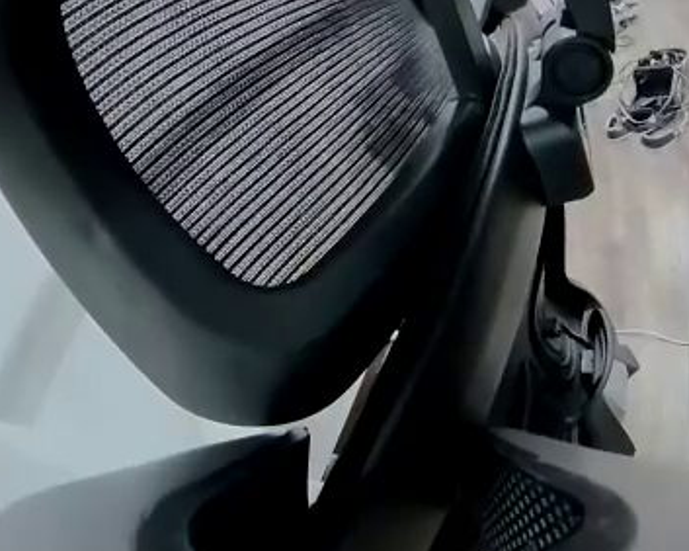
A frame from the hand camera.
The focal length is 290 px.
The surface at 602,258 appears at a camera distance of 92.8 cm.
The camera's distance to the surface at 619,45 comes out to 133.5 cm.
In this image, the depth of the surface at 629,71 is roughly 114.5 cm.
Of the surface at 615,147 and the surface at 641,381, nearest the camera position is the surface at 641,381.
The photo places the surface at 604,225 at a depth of 98.1 cm.
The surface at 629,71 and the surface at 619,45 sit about 57.4 cm from each other.
